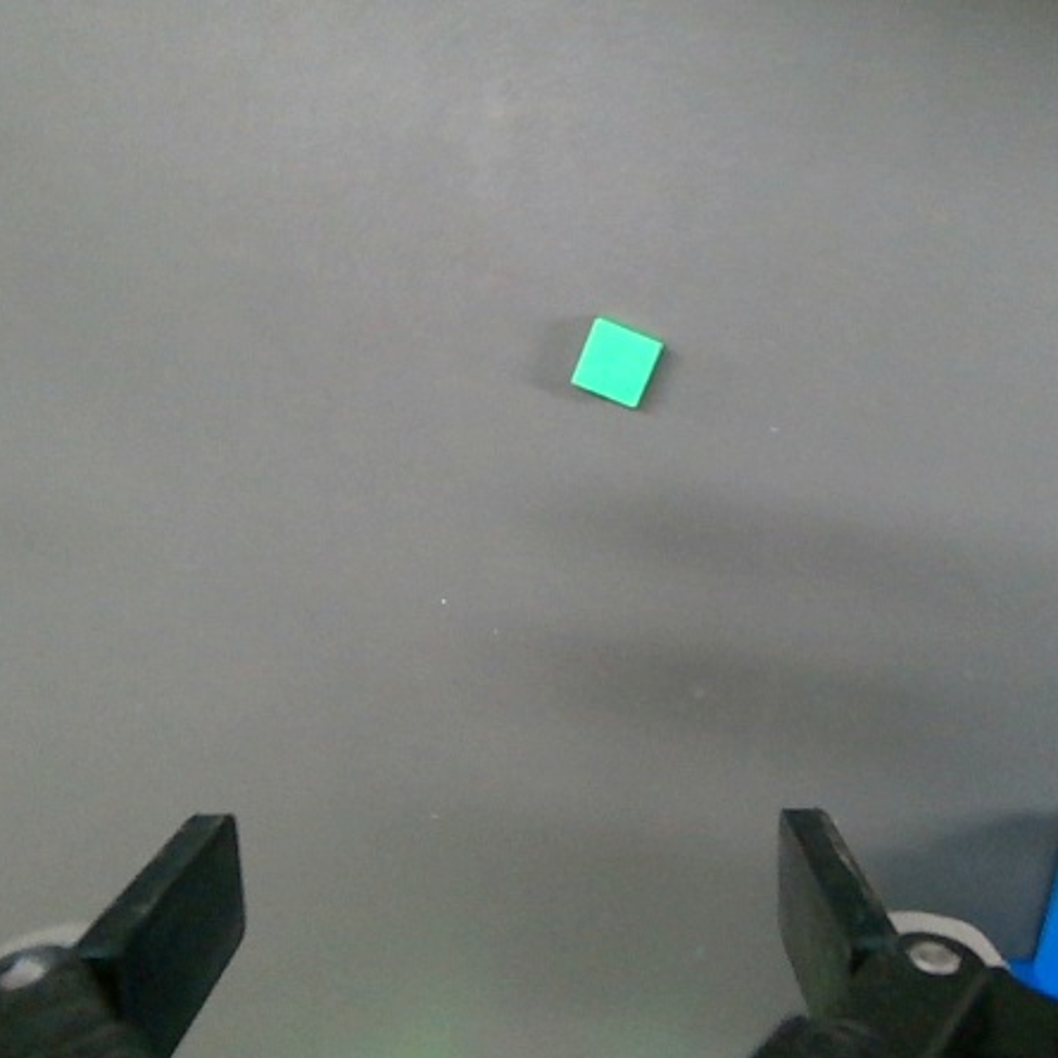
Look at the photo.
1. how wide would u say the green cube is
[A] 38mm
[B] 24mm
A
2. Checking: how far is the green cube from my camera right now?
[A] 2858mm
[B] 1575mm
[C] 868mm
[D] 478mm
D
